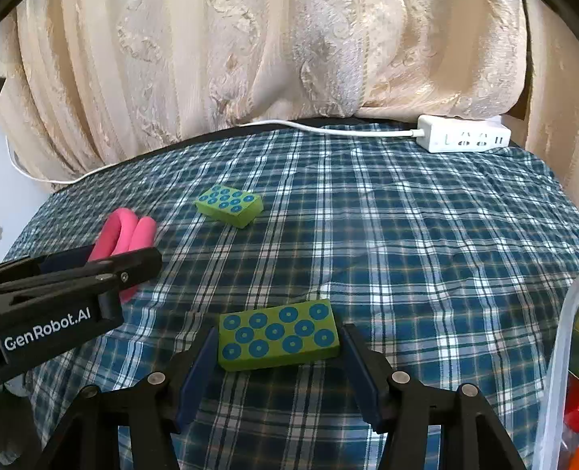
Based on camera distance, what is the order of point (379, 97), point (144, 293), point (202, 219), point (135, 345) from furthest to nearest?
1. point (379, 97)
2. point (202, 219)
3. point (144, 293)
4. point (135, 345)

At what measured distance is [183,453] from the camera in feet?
0.263

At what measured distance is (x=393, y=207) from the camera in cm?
19.7

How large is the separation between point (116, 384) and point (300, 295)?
0.448ft

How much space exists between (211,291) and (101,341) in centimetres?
10.0

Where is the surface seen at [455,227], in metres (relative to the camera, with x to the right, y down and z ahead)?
(0.135, -0.010, 0.170)

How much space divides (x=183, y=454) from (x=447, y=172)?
33.0 cm

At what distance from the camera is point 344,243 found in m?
0.173

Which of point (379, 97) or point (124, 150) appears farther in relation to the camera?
point (124, 150)

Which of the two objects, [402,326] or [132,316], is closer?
[402,326]

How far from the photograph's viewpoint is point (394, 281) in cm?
14.3

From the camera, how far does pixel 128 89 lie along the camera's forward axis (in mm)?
326

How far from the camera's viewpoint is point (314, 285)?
0.150 meters

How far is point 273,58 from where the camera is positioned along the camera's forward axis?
280 millimetres

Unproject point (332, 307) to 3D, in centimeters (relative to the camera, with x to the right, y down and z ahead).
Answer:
(2.5, 4.1, 13.6)

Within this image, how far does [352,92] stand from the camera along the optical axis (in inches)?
11.59

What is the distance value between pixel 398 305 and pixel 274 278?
0.080m
